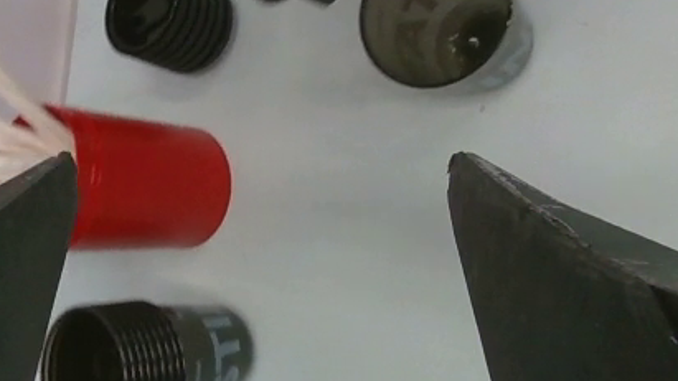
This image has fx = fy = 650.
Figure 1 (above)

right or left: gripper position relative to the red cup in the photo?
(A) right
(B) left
A
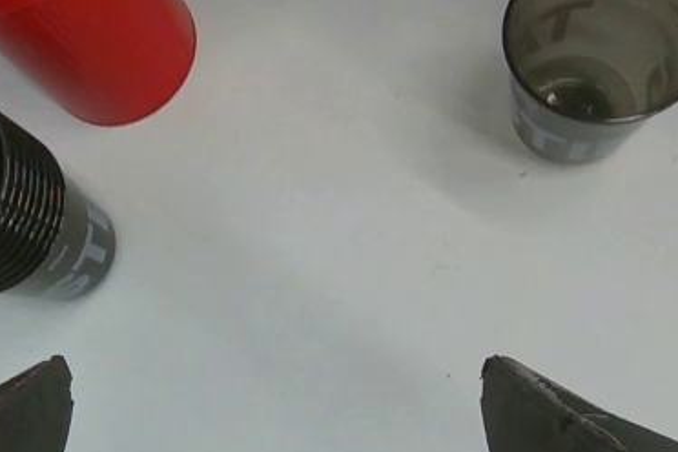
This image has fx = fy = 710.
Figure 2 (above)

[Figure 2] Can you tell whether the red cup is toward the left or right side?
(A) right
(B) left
B
